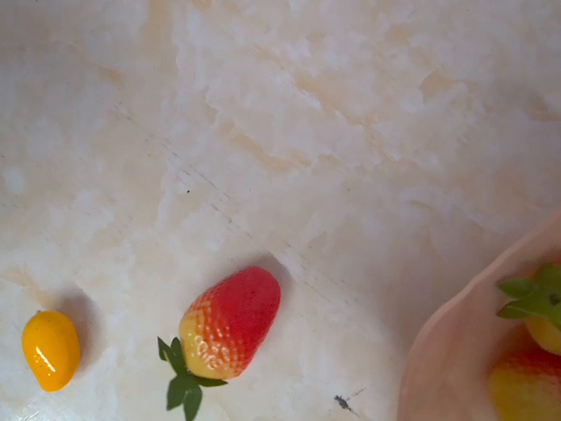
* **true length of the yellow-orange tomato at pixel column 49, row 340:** 37mm
